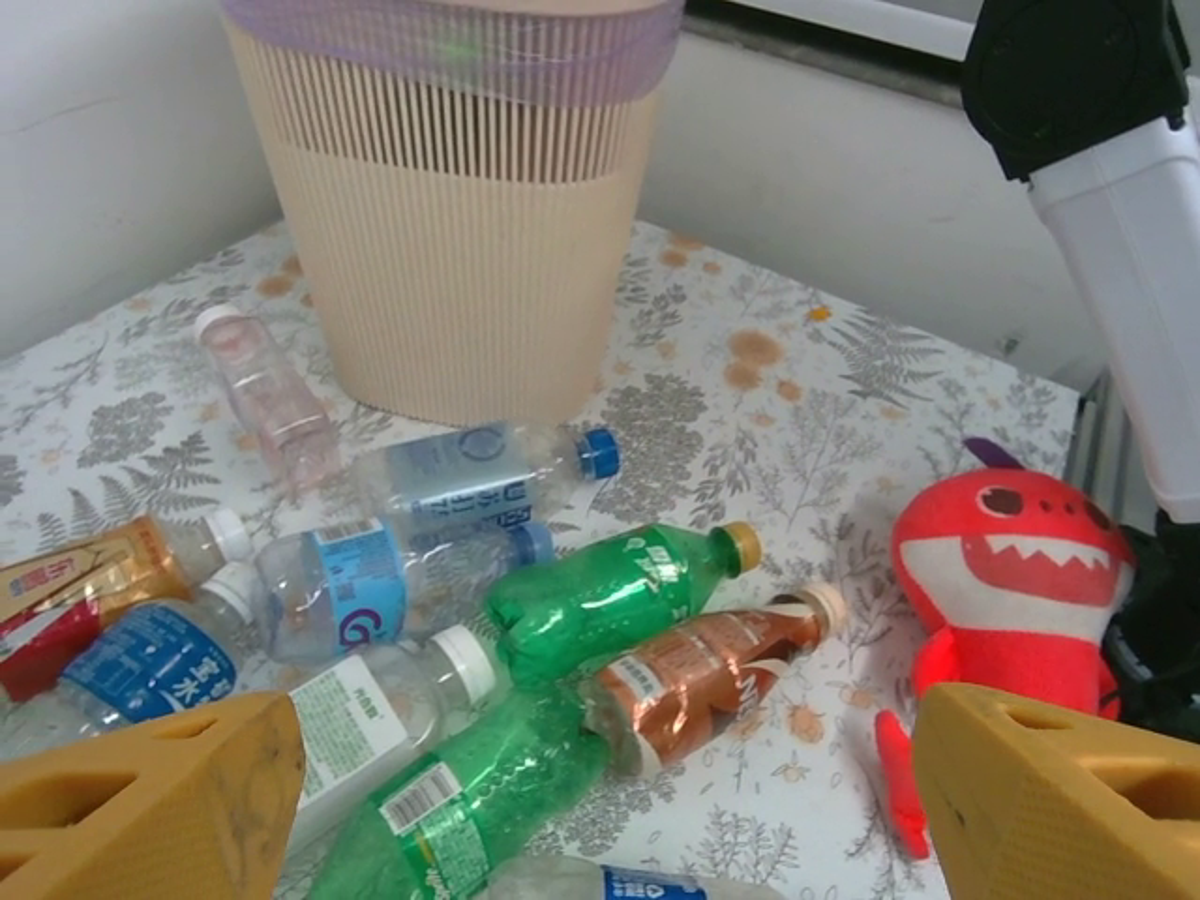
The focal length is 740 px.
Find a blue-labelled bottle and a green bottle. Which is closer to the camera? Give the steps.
Blue-labelled bottle: at (501, 473), depth ≈ 43.6 cm
Green bottle: at (582, 608), depth ≈ 38.0 cm
Compare the depths: 38.0 < 43.6
Closer to the camera: green bottle
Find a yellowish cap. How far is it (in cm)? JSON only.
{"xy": [743, 535], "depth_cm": 43.1}
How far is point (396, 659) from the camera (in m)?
0.36
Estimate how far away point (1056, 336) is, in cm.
74.7
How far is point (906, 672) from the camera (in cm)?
42.9
